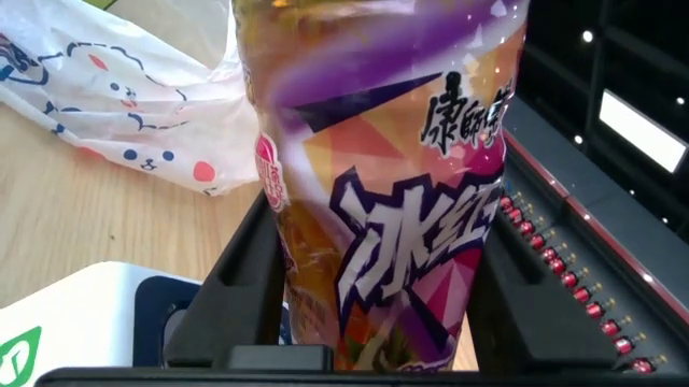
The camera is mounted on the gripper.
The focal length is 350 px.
camera range to pixel column 153, row 81 (mm) = 193
pixel column 104, row 79 range from camera (mm) = 195
pixel column 250, row 127 depth estimate (mm) = 261
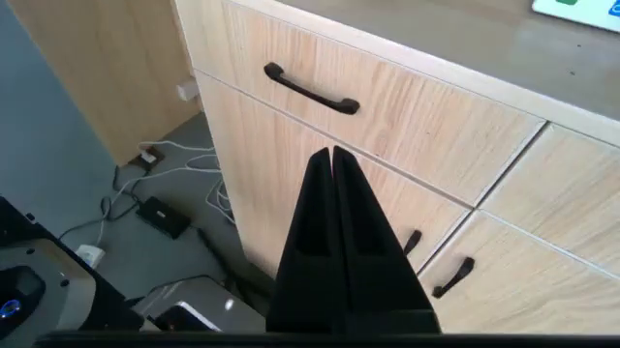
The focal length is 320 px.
camera range to pixel column 409, row 242 (mm) = 354
pixel column 535, row 282 range from camera (mm) = 294
pixel column 215, row 225 depth estimate (mm) = 1190
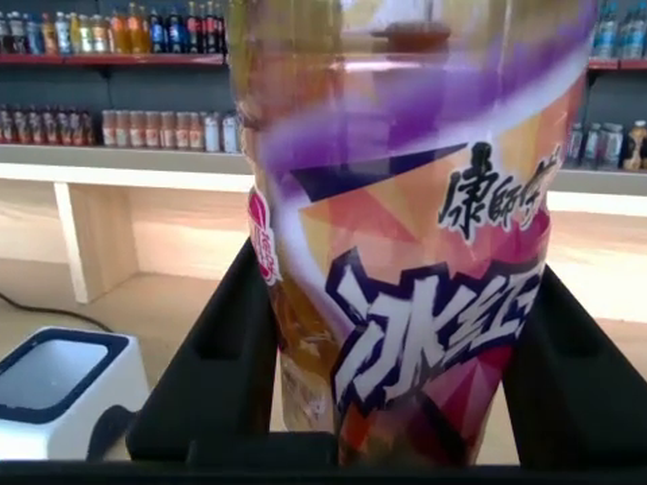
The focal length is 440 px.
camera range to pixel column 81, row 206 (mm) = 550
pixel column 95, row 306 range from camera (mm) = 567
pixel column 18, row 217 depth estimate (mm) = 678
